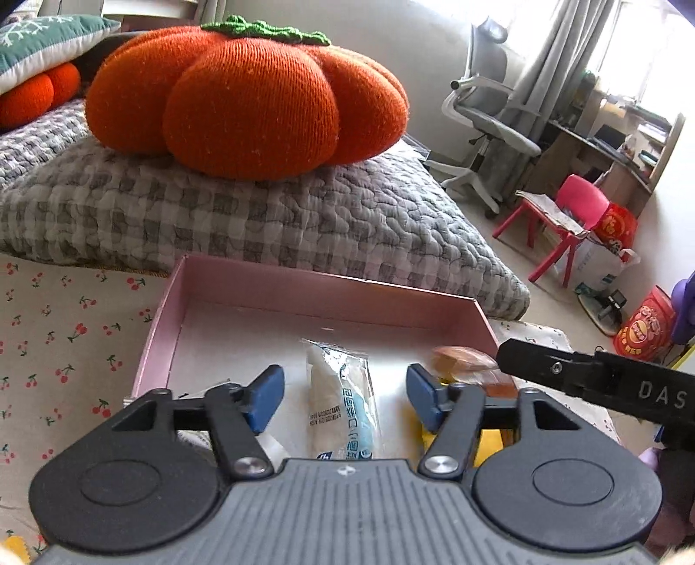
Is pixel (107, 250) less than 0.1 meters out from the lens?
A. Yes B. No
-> B
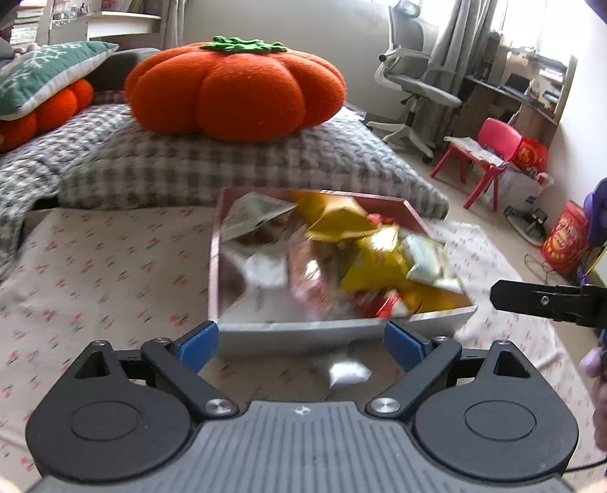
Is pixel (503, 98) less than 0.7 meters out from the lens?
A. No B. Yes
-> A
